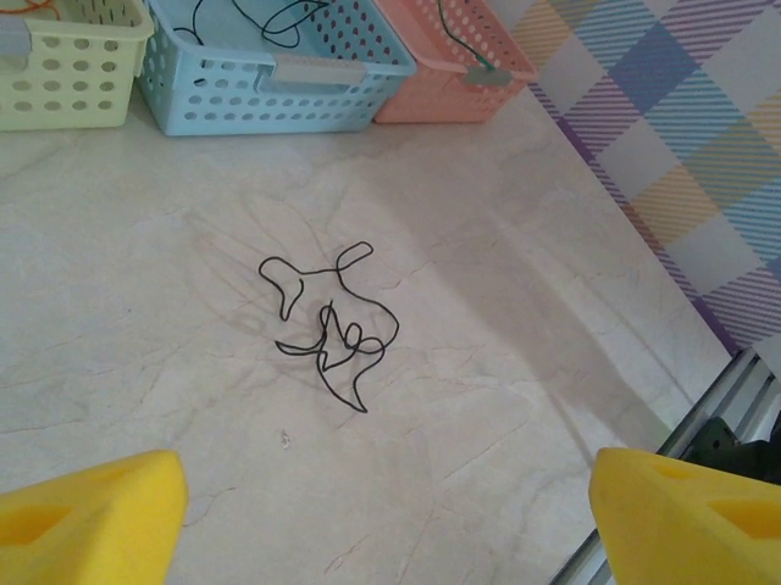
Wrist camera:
To be level with the blue basket located at [237, 84], the gripper must still advance 288 millimetres.
To be level with the yellow basket located at [68, 67], the gripper must still advance 227 millimetres.
To be level with the pink basket located at [437, 94], the gripper must still advance 442 millimetres.
Taken left-right from the claw, the blue basket located at [237, 84] is located 100 millimetres to the left.
Lining my fingers up with the pink basket located at [437, 94] takes a sideways move of 54 millimetres to the right.
